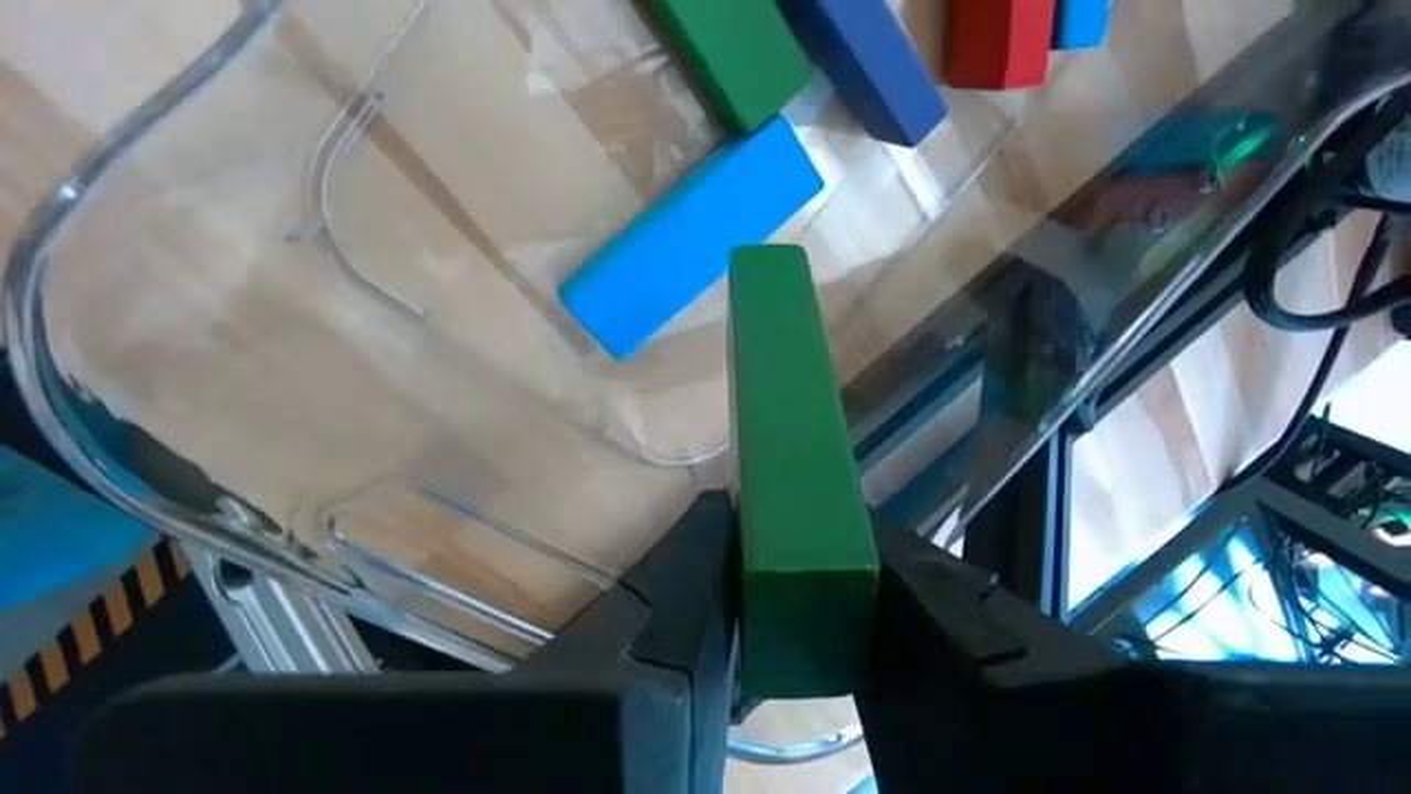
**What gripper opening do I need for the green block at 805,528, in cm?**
1.4

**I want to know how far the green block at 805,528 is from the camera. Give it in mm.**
79

